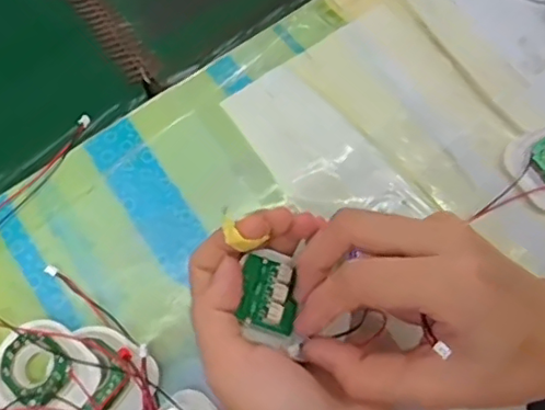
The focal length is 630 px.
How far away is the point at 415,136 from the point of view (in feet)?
1.294

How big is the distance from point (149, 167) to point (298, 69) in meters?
0.112

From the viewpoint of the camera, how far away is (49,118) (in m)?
0.735

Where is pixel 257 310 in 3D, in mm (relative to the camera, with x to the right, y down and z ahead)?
(-8, 47, 294)

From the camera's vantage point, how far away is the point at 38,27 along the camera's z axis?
0.701m

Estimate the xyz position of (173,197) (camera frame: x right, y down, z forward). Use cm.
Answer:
(-6.0, -0.5, 37.1)

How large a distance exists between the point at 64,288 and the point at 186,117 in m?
0.122

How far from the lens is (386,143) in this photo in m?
0.391

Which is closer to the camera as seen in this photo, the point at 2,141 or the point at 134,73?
the point at 134,73

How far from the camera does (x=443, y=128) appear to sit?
0.397 meters

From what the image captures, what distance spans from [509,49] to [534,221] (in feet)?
0.379

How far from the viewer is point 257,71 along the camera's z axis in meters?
0.392

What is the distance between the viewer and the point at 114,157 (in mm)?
376

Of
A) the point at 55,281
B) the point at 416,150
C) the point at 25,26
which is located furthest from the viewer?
the point at 25,26

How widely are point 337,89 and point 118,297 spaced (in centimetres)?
18.4

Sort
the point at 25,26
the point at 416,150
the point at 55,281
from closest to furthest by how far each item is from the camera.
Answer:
the point at 55,281 < the point at 416,150 < the point at 25,26

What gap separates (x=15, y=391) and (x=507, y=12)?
1.242 feet

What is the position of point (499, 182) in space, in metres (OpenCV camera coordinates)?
(0.136, -0.015, 0.388)

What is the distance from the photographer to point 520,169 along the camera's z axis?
38.8 centimetres

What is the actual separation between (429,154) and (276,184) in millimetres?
98

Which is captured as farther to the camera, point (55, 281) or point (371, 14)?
point (371, 14)

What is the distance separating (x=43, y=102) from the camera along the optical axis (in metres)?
0.730
